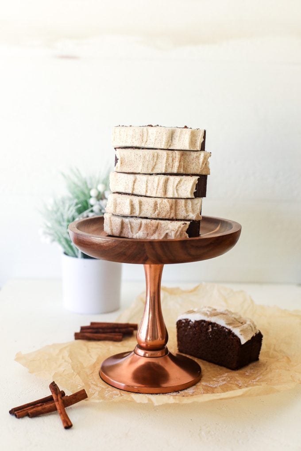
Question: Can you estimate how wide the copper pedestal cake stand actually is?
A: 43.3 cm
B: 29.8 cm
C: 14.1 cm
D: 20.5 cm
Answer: D: 20.5 cm

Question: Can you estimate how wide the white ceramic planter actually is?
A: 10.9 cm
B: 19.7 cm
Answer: A: 10.9 cm

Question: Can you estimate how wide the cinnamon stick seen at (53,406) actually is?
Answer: 1.0 cm.

